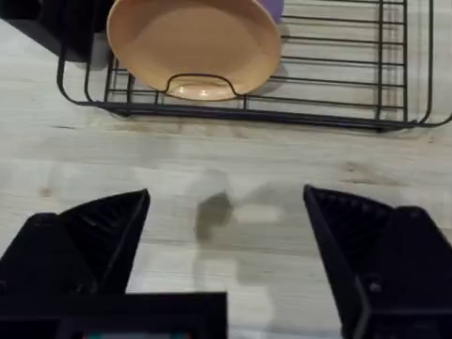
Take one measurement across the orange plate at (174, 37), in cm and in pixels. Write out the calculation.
True size ≈ 17.2 cm
Opposite edges: (113, 50), (280, 50)
Size in the image = 280 − 113 = 167 px
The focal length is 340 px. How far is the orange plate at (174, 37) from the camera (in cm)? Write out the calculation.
Distance from the camera = focal length × true size / size in the image = 340 × 17.2 / 167 = 35.0 cm
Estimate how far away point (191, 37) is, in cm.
35.8
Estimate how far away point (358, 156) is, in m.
0.413
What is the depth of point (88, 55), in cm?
40.5
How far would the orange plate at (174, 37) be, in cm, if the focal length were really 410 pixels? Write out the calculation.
Distance from the camera = focal length × true size / size in the image = 410 × 17.2 / 167 = 42.2 cm
